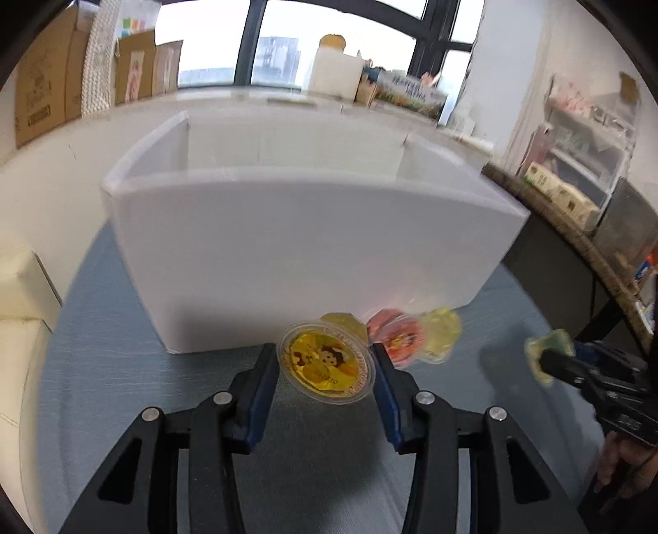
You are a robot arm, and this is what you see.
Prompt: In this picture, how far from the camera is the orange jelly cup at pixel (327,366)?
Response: 11.2 centimetres.

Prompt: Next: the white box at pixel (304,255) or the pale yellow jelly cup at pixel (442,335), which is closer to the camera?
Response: The white box.

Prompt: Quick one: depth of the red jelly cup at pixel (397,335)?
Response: 16.8 centimetres.

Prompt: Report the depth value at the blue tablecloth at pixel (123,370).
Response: 12.7 centimetres.

